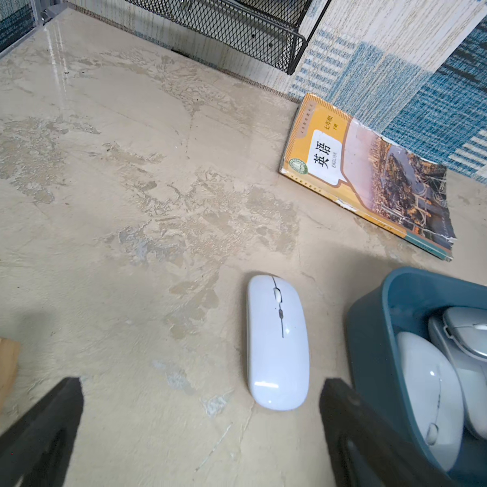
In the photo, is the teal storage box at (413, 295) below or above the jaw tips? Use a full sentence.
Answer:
In the photo, the teal storage box at (413, 295) is above the jaw tips.
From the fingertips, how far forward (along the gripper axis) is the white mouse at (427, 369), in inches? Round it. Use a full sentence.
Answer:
The gripper's remaining advance to be level with the white mouse at (427, 369) is 4 inches.
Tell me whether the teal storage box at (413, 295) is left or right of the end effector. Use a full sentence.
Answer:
In this image, the teal storage box at (413, 295) sits on the gripper's right.
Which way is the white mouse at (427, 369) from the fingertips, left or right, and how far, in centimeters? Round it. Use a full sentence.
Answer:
Relative to the jaws, the side-to-side position of the white mouse at (427, 369) is 20 centimeters to the right.
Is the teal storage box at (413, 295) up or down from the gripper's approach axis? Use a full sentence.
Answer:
For pointing at the teal storage box at (413, 295), the required vertical shift in the gripper's own frame is down.
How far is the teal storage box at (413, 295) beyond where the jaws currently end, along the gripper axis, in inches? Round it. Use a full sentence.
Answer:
The approach depth from the fingertips to the teal storage box at (413, 295) is about 7 inches.
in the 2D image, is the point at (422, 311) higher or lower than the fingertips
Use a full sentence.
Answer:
In the 2D image, the point at (422, 311) appears higher than the fingertips.
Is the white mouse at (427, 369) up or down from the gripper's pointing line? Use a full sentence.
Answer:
To aim directly at the white mouse at (427, 369), the end effector must shift, in its own frame, down.
